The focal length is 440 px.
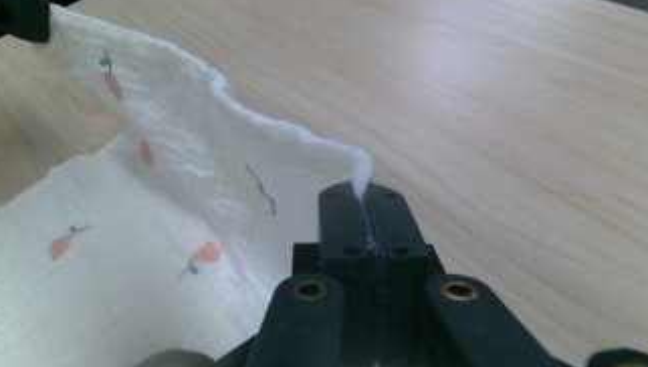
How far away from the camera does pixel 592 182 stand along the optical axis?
23.6 centimetres

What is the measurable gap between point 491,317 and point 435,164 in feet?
0.66

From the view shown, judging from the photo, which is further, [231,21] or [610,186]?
[231,21]

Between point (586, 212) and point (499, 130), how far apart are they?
2.78 inches

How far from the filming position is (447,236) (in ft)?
0.74

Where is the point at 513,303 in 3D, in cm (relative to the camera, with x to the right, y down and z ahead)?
(8.7, 5.5, 19.9)

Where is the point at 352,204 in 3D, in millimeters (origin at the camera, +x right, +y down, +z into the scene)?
(6, 5, 98)

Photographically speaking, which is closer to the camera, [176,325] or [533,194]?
[176,325]

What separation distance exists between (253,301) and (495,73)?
0.22 metres

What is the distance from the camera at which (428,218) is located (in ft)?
0.77

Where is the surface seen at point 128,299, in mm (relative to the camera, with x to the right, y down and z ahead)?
(-102, 61, 225)

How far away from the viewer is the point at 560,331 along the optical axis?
0.19 metres

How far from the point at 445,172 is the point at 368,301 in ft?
0.61

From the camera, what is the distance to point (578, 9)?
1.103 feet

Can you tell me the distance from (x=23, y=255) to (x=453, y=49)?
12.40 inches

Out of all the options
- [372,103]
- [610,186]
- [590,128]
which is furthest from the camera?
[372,103]

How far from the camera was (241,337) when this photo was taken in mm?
204

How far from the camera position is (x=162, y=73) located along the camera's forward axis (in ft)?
0.68

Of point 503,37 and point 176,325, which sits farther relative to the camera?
point 503,37

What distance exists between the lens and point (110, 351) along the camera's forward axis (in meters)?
0.21

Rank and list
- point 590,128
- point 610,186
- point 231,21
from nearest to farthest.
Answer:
point 610,186 < point 590,128 < point 231,21

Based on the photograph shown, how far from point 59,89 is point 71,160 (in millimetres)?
97

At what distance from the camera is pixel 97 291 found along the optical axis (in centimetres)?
23.0
